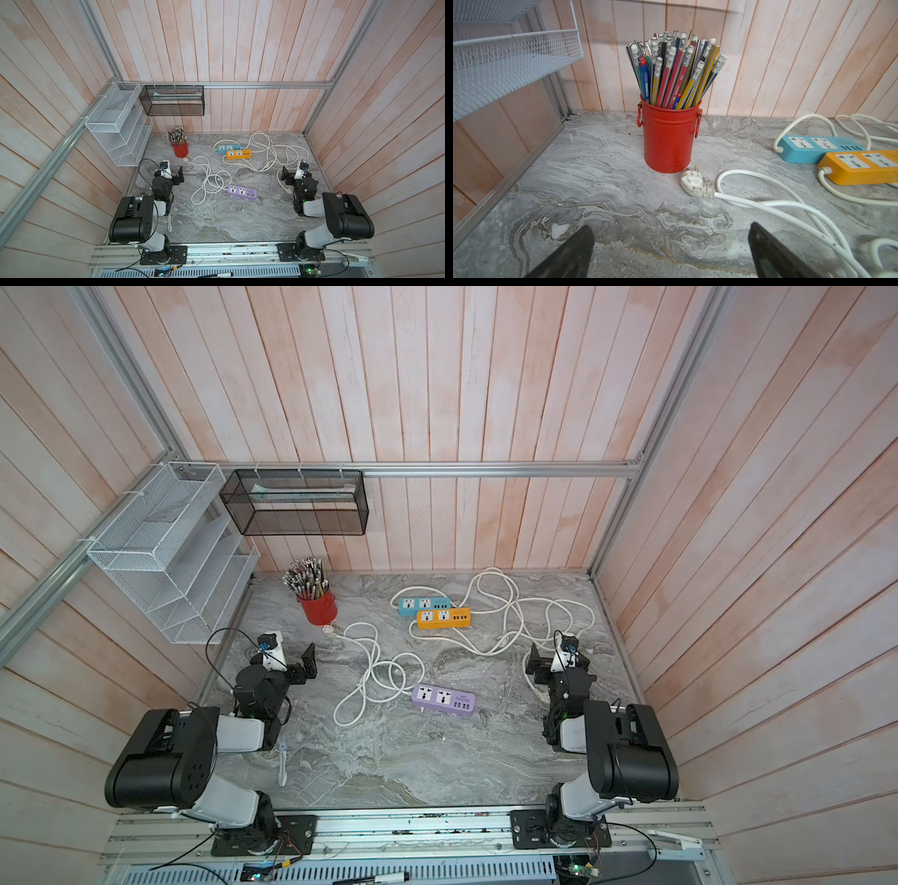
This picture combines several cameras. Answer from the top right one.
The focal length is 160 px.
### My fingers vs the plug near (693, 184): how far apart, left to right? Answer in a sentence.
To line the gripper up with the plug near (693, 184), it needs to move 3.3 cm to the right.

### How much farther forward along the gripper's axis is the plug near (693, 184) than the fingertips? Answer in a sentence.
The fingertips would draw level with the plug near (693, 184) after a forward move of 12.0 cm.

